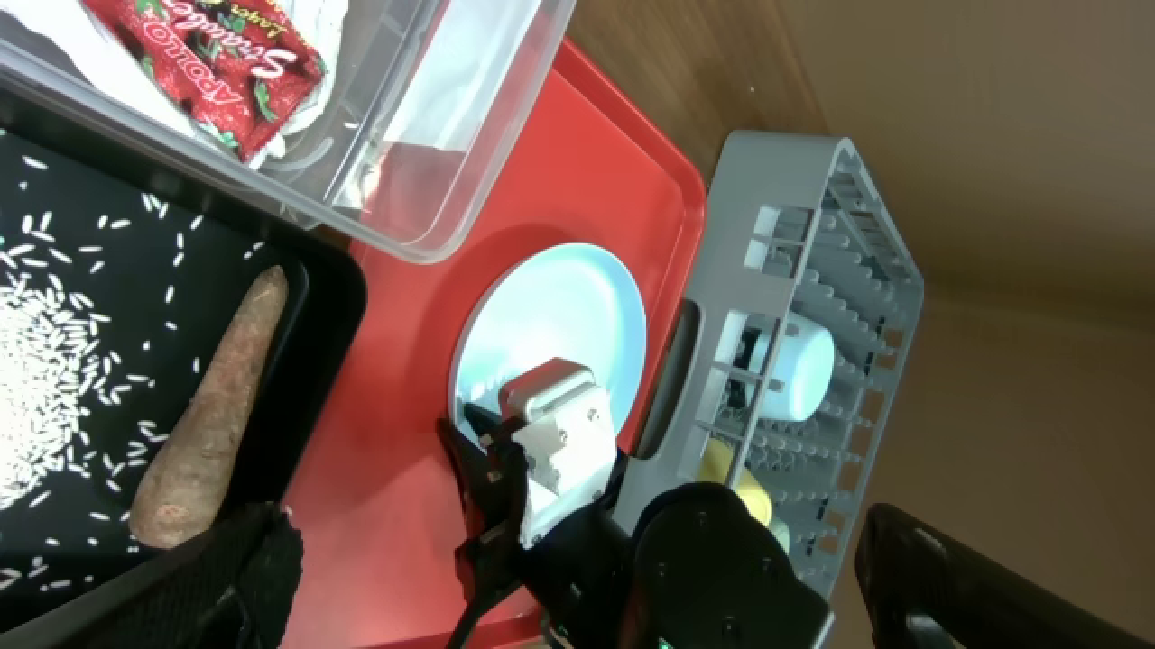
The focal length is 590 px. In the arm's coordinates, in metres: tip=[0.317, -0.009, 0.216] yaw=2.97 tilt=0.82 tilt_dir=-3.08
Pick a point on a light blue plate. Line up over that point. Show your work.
Light blue plate: pixel (560, 309)
Where the gripper would land: (187, 295)
Gap right in the image ≈ 0.224 m
Gap up in the image ≈ -0.046 m
Image right, in the arm's axes = (cos(yaw), sin(yaw)) = (cos(2.97), sin(2.97)) = (-0.985, 0.171)
Image up, in the arm's axes = (-sin(yaw), cos(yaw)) = (-0.171, -0.985)
Move = gap right × image right + gap up × image up = 0.224 × (-0.985, 0.171) + (-0.046) × (-0.171, -0.985) = (-0.213, 0.084) m
New position = tip + move = (0.317, -0.009) + (-0.213, 0.084) = (0.104, 0.075) m
Distance to move = √((-0.213)² + 0.084²) = 0.229 m
Lined up already (within 0.02 m)? 0.229 ≥ 0.02, so no
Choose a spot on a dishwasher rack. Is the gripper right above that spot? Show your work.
Dishwasher rack: pixel (803, 253)
Where the gripper would land: (187, 295)
Gap right in the image ≈ 0.412 m
Gap up in the image ≈ -0.015 m (as if seen from straight overhead; perspective puts the point's pixel above the landing spot)
Image right, in the arm's axes = (cos(yaw), sin(yaw)) = (cos(2.97), sin(2.97)) = (-0.985, 0.171)
Image up, in the arm's axes = (-sin(yaw), cos(yaw)) = (-0.171, -0.985)
Move = gap right × image right + gap up × image up = 0.412 × (-0.985, 0.171) + (-0.015) × (-0.171, -0.985) = (-0.403, 0.085) m
New position = tip + move = (0.317, -0.009) + (-0.403, 0.085) = (-0.086, 0.076) m
Distance to move = √((-0.403)² + 0.085²) = 0.412 m
Lined up (within 0.02 m)? 0.412 ≥ 0.02, so no
